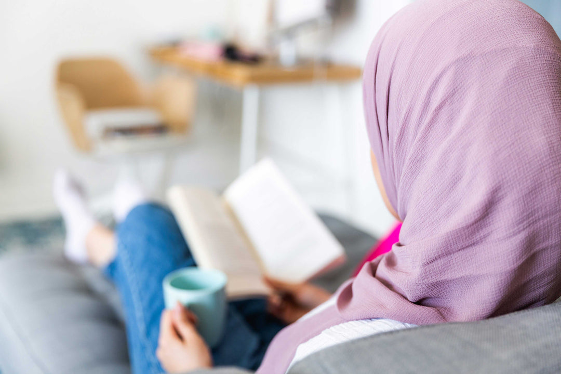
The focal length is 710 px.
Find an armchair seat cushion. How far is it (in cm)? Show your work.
Position in the image: (120, 120)
Opposite edges: (83, 124), (161, 116)
Apparent size = √((161 − 83)² + (124 − 116)²) = 78 px
True size ≈ 34.2 cm
Depth = focal length × true size / apparent size = 710 × 34.2 / 78 = 311.3 cm
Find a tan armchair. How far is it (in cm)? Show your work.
Position in the image: (118, 93)
Opposite edges: (56, 90), (194, 101)
Apparent size = √((194 − 56)² + (101 − 90)²) = 138 px
True size ≈ 63.6 cm
Depth = focal length × true size / apparent size = 710 × 63.6 / 138 = 327.2 cm
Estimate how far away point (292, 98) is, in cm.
357.5
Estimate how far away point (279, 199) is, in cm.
188.5
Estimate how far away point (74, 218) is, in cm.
227.6
